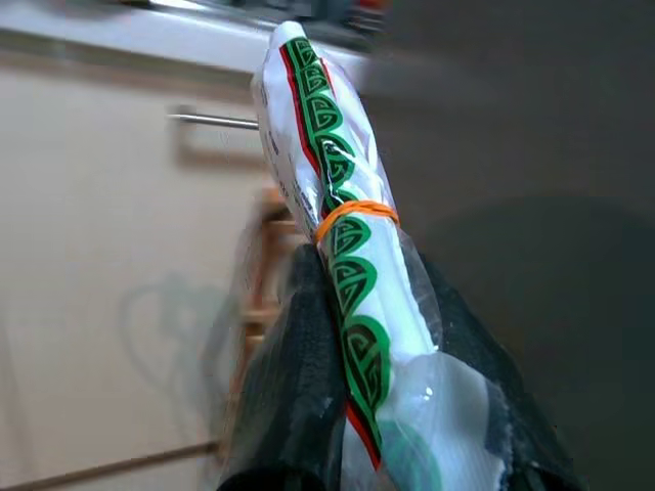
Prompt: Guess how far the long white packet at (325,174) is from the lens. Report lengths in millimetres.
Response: 94 mm

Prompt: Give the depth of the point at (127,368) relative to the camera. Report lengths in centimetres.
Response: 59.0 cm

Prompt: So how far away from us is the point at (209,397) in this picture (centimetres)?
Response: 68.9 cm

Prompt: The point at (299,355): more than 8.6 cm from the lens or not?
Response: No

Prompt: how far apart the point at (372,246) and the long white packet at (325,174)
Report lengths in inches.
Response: 1.2 in

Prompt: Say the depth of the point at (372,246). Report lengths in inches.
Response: 2.8 in

